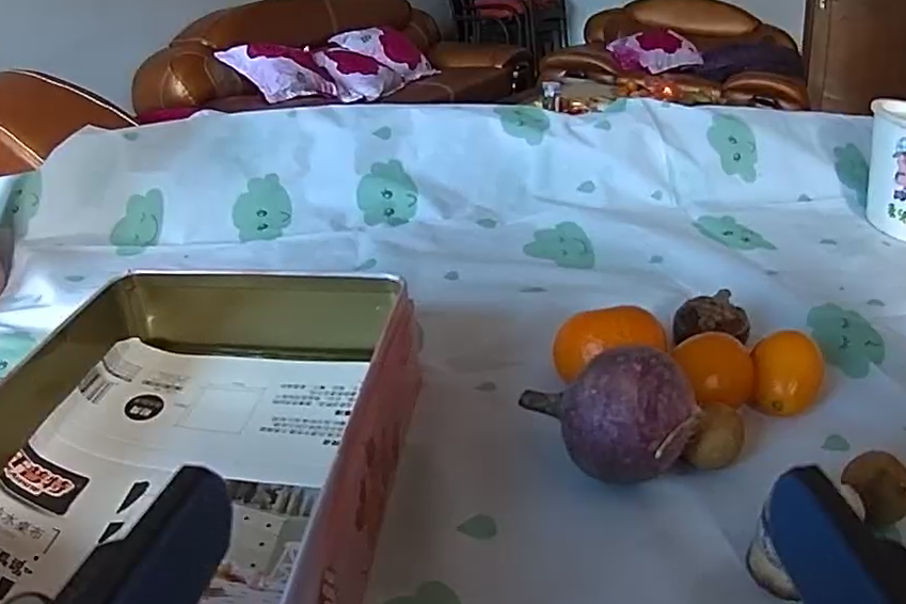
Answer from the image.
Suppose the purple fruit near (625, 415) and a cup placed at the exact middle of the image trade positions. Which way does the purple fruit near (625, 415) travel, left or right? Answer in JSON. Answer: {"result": "left"}
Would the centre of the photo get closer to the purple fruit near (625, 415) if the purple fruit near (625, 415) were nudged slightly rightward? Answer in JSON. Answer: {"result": "no"}
